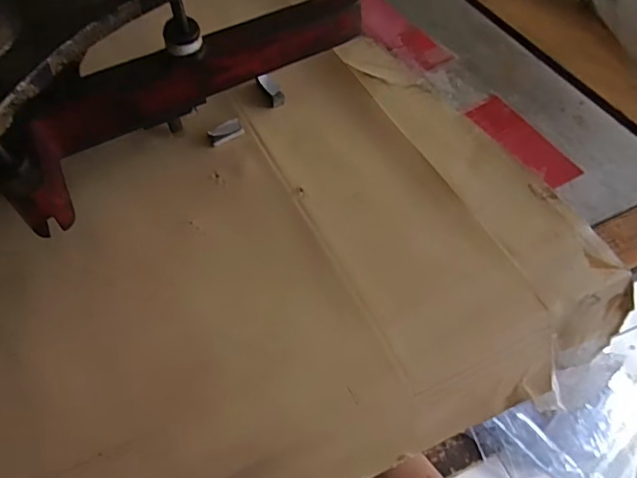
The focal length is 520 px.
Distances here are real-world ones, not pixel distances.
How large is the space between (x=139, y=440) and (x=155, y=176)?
0.185 meters

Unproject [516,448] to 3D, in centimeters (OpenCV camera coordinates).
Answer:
(41.9, 44.7, 113.9)

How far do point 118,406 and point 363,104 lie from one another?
273 mm

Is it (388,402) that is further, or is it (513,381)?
(513,381)

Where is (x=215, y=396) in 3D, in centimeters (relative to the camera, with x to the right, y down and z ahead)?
(-5.8, 8.8, 28.4)

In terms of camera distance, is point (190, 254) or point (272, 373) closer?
point (272, 373)

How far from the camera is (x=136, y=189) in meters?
0.361

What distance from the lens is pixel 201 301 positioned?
0.316 m

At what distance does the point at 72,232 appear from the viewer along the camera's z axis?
339mm

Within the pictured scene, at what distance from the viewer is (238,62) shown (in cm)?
35.3

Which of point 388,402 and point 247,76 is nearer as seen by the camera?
point 388,402

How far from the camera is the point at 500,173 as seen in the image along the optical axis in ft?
1.181

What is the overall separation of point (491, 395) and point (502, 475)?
952mm

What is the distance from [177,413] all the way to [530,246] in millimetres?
231

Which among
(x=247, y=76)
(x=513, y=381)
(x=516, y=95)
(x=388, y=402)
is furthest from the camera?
(x=516, y=95)

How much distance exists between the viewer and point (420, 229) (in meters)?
0.338

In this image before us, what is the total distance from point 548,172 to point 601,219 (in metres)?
0.044

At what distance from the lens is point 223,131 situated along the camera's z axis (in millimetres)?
387

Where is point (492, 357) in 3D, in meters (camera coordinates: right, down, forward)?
(0.100, 0.069, 0.308)

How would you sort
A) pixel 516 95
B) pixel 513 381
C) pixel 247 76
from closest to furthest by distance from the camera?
pixel 513 381
pixel 247 76
pixel 516 95

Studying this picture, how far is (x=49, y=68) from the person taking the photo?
258 mm

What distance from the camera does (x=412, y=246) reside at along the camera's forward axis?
1.087ft

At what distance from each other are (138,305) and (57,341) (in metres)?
0.051
